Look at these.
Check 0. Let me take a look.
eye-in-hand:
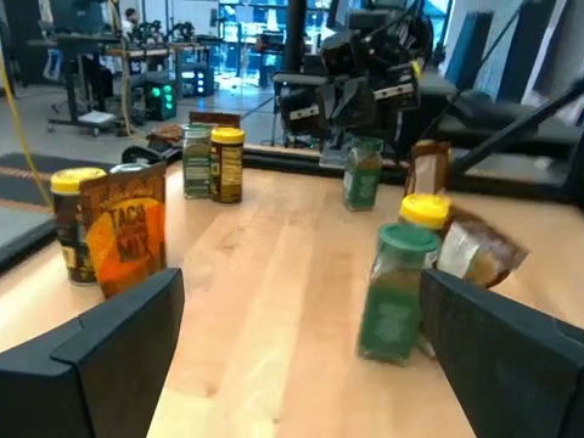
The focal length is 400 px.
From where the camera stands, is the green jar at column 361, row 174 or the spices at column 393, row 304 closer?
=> spices
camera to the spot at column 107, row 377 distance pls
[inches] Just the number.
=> 2.5
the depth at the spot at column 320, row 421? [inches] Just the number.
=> 10.4
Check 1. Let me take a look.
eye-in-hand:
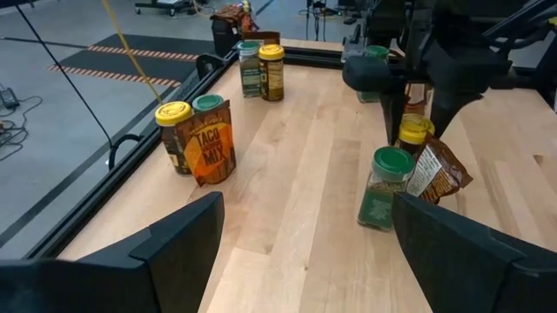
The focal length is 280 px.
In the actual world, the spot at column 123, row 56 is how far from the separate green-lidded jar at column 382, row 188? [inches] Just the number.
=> 126.3
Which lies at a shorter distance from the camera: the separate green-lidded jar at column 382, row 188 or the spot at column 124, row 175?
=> separate green-lidded jar at column 382, row 188
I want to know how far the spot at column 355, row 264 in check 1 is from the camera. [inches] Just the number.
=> 13.0
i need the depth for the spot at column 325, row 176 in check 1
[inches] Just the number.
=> 17.2
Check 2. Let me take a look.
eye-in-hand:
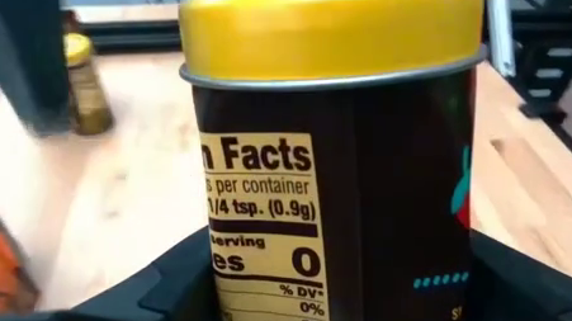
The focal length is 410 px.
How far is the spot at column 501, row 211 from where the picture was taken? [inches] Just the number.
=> 16.1
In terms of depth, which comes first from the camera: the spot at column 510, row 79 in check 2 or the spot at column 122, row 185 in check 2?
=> spot at column 122, row 185 in check 2
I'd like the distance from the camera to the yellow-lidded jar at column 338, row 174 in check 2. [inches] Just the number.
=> 2.5
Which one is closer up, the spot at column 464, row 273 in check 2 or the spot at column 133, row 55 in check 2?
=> spot at column 464, row 273 in check 2
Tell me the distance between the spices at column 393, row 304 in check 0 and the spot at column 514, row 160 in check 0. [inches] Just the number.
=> 31.5
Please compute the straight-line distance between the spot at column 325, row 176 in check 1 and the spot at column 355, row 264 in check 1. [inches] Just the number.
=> 5.7
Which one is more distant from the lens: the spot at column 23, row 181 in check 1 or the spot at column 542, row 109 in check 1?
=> spot at column 23, row 181 in check 1
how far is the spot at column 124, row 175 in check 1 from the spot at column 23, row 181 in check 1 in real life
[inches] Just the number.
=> 66.0
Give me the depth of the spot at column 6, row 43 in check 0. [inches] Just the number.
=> 182.7
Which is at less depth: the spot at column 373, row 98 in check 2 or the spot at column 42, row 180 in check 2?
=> spot at column 373, row 98 in check 2
